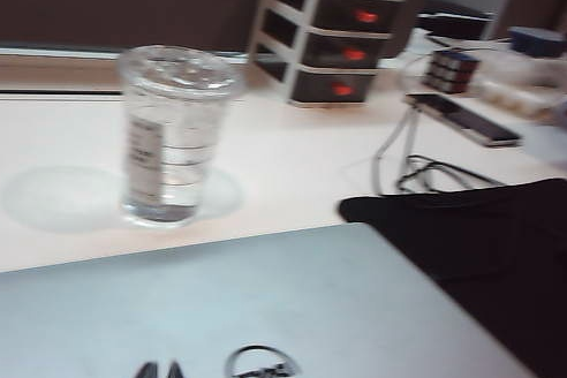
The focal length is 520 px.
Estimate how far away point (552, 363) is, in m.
0.340
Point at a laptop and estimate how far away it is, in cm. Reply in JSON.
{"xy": [63, 346], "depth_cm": 26.6}
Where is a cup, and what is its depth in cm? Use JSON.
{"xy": [172, 137], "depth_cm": 36.3}
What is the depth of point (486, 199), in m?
0.540
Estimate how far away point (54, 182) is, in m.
0.437
